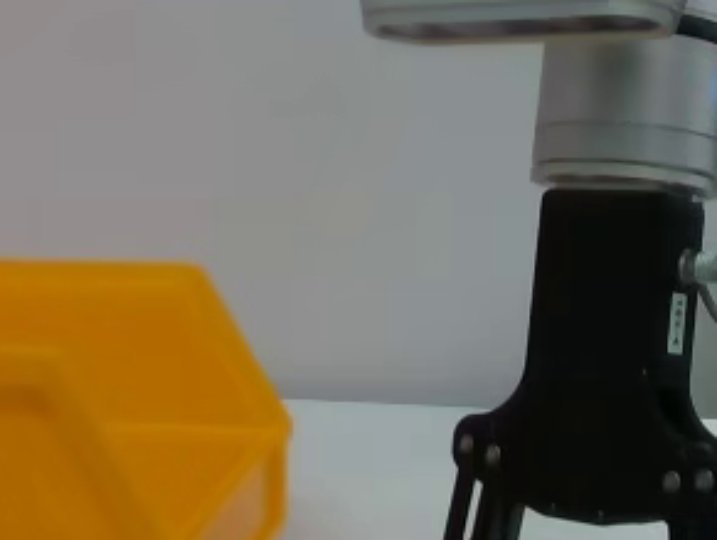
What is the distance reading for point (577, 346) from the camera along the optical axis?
408mm

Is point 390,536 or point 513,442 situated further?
point 390,536

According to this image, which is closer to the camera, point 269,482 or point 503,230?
point 269,482

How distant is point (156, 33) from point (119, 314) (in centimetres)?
31.3

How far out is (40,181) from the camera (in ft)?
2.819

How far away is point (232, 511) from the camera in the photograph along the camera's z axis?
1.615ft

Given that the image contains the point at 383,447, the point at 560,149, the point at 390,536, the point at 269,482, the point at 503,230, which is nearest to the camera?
the point at 560,149

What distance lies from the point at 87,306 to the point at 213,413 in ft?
0.198

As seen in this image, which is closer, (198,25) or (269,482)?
(269,482)

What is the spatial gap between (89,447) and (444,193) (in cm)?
42.1

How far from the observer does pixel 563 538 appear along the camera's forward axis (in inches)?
23.85

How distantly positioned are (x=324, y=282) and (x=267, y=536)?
0.323 metres

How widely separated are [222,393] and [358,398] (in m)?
0.297

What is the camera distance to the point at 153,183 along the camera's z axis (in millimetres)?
849

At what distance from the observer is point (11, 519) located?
17.48 inches

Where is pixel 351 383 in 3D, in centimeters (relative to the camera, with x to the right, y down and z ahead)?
(-0.4, 6.4, 85.0)

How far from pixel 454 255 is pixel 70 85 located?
23.4 cm

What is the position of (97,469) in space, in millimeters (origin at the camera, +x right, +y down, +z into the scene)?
(-74, 57, 432)

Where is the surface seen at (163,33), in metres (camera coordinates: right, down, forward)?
(-0.107, -0.131, 0.832)

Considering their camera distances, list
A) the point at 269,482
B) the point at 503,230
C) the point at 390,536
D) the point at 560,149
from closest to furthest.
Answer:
the point at 560,149, the point at 269,482, the point at 390,536, the point at 503,230

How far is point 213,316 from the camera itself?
0.555 metres

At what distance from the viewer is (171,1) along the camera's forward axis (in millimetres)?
828

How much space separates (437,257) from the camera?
82.9cm
